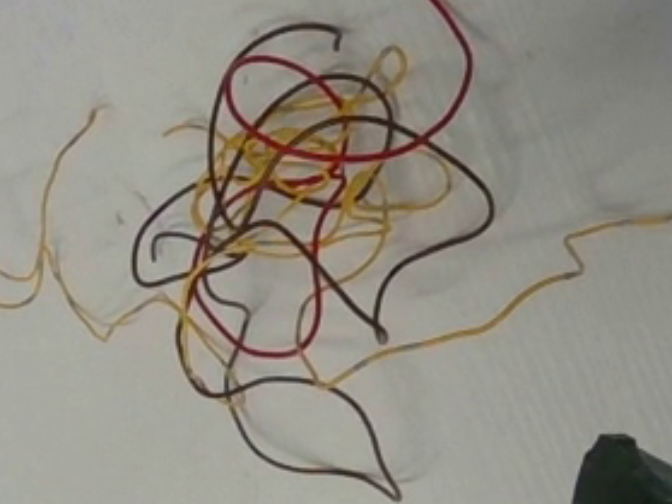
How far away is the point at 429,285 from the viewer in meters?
0.34

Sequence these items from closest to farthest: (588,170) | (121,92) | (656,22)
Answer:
(656,22) < (588,170) < (121,92)

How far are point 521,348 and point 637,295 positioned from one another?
4.3 centimetres

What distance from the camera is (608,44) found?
0.940 feet

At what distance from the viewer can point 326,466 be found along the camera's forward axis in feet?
1.28

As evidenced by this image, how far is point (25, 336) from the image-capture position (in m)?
0.46

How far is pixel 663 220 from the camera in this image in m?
0.29

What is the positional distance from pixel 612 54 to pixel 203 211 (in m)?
0.16

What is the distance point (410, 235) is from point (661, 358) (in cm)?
8.6

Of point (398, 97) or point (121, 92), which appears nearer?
point (398, 97)

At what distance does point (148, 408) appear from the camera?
431mm

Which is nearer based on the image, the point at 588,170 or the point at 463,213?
the point at 588,170

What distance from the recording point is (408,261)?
338 millimetres

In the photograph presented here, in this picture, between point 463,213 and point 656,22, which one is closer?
point 656,22

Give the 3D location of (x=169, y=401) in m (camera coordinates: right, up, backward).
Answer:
(-0.069, -0.062, -0.422)

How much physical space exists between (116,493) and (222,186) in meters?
0.17

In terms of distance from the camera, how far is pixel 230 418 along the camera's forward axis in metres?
0.41

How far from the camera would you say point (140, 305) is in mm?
412

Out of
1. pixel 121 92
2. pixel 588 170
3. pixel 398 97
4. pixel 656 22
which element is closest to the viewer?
pixel 656 22

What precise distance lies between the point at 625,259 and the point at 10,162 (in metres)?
0.25

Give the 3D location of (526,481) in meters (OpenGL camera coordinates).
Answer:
(0.064, -0.077, -0.348)

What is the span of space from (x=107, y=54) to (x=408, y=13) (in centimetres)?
12.2

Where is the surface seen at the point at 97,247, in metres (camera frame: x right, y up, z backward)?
(-0.097, 0.002, -0.413)
